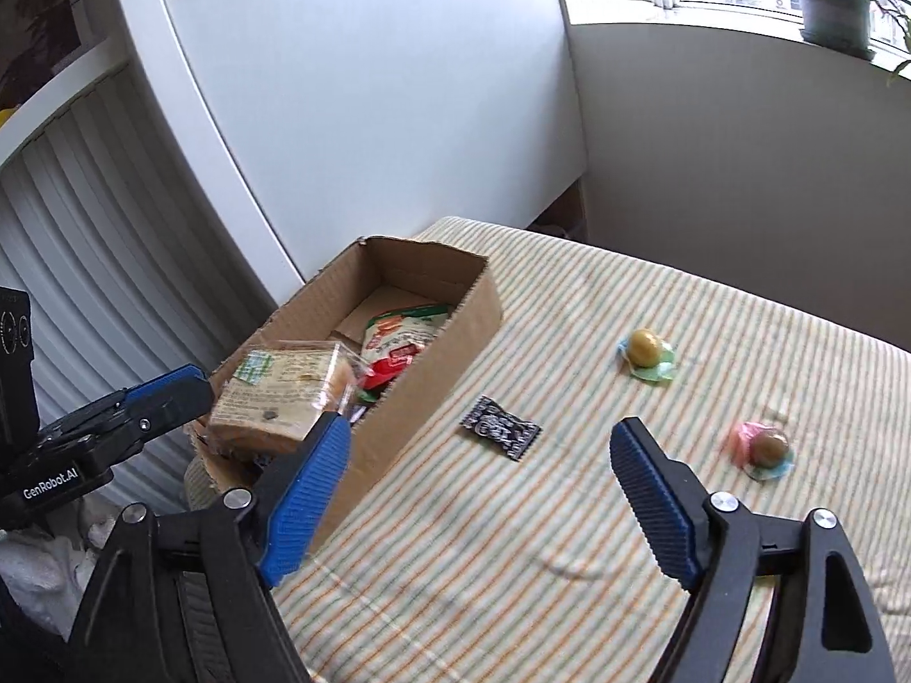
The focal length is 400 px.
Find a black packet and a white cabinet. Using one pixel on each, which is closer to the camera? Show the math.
Black packet: at (500, 425), depth ≈ 25.9 cm
White cabinet: at (370, 84), depth ≈ 36.7 cm
Compare the depths: 25.9 < 36.7
Closer to the camera: black packet
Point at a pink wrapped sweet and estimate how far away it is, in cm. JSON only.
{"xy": [762, 447], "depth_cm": 18.9}
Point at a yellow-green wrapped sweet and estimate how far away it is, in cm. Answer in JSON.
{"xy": [646, 351], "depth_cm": 26.5}
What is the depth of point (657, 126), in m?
0.608
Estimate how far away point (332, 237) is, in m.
0.401
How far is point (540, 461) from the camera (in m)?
0.242
